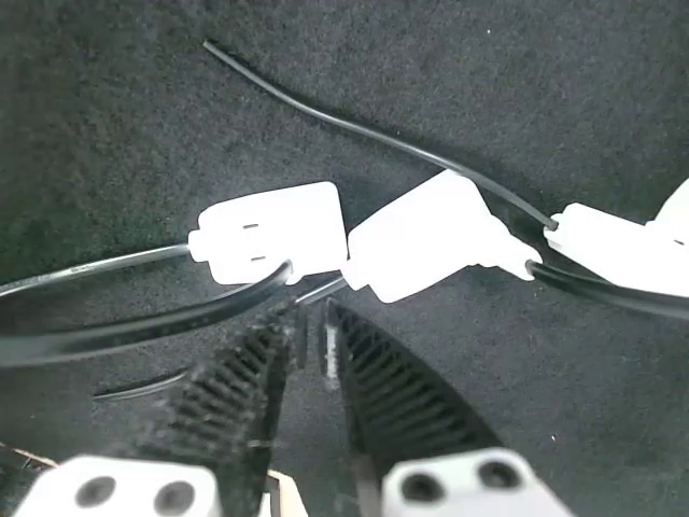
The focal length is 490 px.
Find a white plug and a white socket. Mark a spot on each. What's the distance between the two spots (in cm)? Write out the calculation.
White plug: pixel (431, 248), depth: about 16.7 cm
White socket: pixel (269, 233), depth: about 17.0 cm
Offset across the image: about 5.6 cm
Depth offset = 17.0 - 16.7 = 0.3 cm
Total distance = sqrt(offset across the image^2 + depth offset^2) = sqrt(5.6^2 + 0.3^2) = 5.6 cm
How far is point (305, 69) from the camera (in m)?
0.17
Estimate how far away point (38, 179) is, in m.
0.18
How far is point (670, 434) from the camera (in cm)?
22.6
